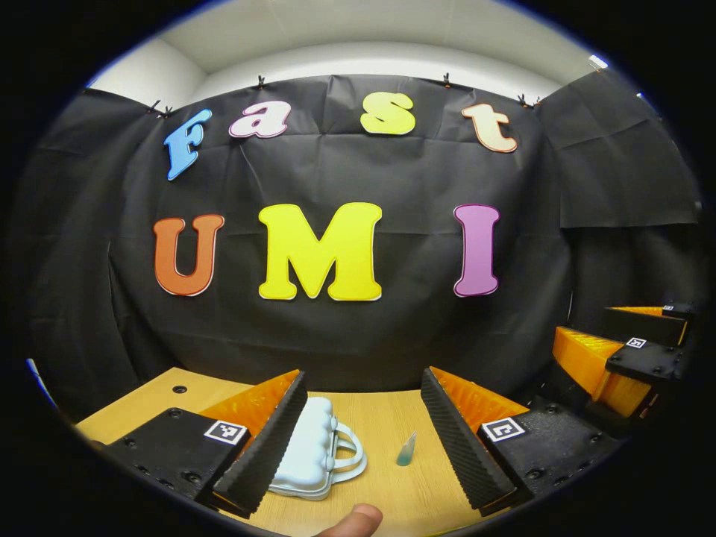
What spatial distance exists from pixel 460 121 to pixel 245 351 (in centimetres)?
106.3

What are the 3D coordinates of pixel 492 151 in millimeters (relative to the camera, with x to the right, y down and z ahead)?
(431, -434, 588)

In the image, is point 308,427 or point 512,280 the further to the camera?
point 512,280

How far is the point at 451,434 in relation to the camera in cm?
6.9

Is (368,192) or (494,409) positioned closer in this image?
(494,409)

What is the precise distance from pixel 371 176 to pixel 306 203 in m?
0.19

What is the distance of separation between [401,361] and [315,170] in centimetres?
64.1

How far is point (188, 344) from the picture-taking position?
57.8 centimetres

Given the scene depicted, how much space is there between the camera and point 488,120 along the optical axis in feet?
1.91

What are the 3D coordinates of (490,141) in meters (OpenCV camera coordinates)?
(0.429, -0.480, 0.582)

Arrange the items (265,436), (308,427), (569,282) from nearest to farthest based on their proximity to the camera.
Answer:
(265,436) → (308,427) → (569,282)

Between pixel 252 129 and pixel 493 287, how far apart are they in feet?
3.01

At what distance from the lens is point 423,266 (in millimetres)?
591

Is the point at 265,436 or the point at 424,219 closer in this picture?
the point at 265,436

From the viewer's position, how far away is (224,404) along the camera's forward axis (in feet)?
0.26

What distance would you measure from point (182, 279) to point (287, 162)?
50.4cm

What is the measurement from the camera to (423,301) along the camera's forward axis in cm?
59.3

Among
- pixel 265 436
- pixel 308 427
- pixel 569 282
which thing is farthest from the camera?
pixel 569 282

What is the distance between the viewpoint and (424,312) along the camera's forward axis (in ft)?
1.95

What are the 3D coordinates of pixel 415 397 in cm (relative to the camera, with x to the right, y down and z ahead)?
(16.0, 41.6, 56.2)

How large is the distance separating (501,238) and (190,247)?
92.0cm

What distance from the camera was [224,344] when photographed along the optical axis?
0.58 m

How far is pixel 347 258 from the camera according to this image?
584 millimetres
